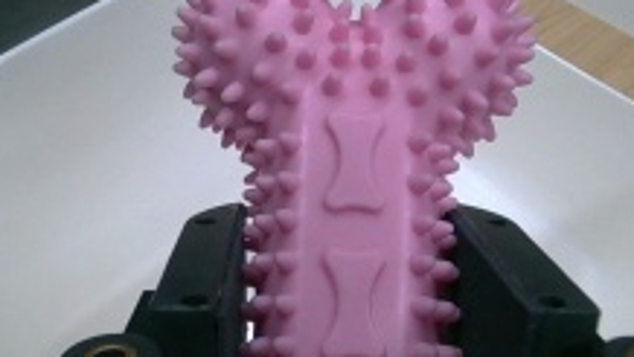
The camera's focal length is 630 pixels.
**Question:** Please report the distance between the lens and the point at (77, 193).
(A) 43.1 cm
(B) 22.0 cm
**Answer:** B

**Question:** From where the camera stands, is the point at (129, 158) or the point at (562, 100) closer?
(A) the point at (562, 100)
(B) the point at (129, 158)
**Answer:** B

**Question:** Report the depth difference of the point at (24, 335) with respect to the point at (251, 105).
(A) 14.1 cm
(B) 6.7 cm
**Answer:** A

**Question:** distance camera the point at (618, 21)
(A) 25.3 cm
(B) 12.0 cm
(C) 53.4 cm
**Answer:** A

**Question:** What distance separates the point at (330, 24) from the point at (77, 193)?
(A) 56.2 cm
(B) 105.0 cm
(C) 16.1 cm
(D) 30.1 cm
**Answer:** C

**Question:** the depth at the point at (330, 24)?
(A) 15.2 cm
(B) 8.8 cm
**Answer:** B

